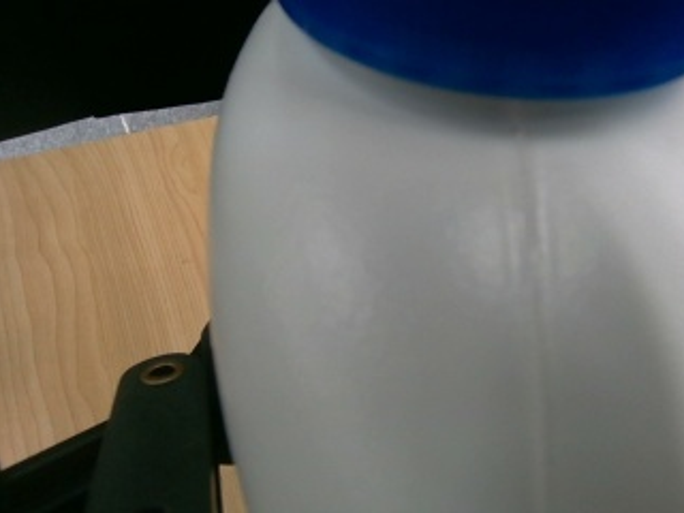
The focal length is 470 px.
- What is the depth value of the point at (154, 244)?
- About 38.9 centimeters.
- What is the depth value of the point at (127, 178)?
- About 43.7 centimeters.
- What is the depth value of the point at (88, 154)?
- About 45.6 centimeters.
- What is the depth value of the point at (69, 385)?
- About 31.4 centimeters.
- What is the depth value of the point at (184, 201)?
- About 42.1 centimeters.
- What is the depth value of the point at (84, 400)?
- About 30.7 centimeters.
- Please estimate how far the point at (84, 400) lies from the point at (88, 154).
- About 25.1 centimeters.
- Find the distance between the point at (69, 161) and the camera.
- About 45.0 centimeters.
